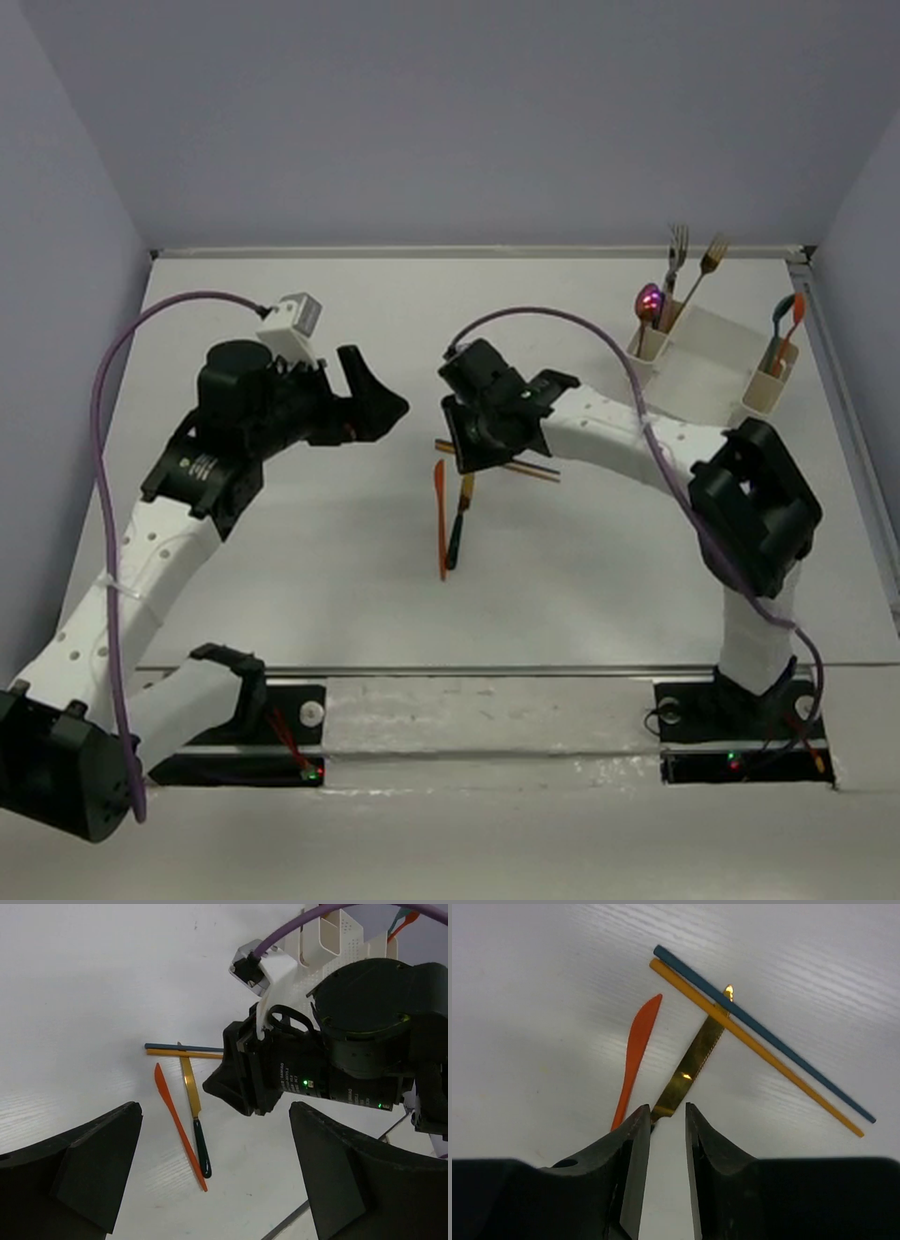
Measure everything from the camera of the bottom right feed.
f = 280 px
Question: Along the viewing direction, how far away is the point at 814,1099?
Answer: 19.3 centimetres

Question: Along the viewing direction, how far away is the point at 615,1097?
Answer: 21.9 centimetres

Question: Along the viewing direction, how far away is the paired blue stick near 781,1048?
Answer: 18.4 centimetres

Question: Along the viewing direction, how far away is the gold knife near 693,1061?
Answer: 19.8 centimetres

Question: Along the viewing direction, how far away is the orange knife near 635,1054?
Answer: 20.4 centimetres

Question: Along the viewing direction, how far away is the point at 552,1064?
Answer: 21.8 centimetres

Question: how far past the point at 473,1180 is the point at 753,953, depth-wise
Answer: 13.6 centimetres

